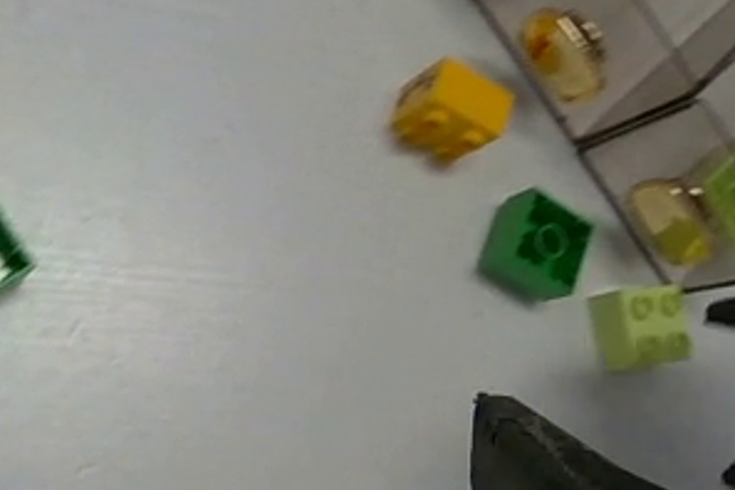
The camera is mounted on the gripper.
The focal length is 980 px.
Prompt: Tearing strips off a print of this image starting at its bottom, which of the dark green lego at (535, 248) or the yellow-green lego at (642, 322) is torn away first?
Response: The yellow-green lego.

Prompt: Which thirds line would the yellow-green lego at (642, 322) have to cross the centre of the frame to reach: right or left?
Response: Left.

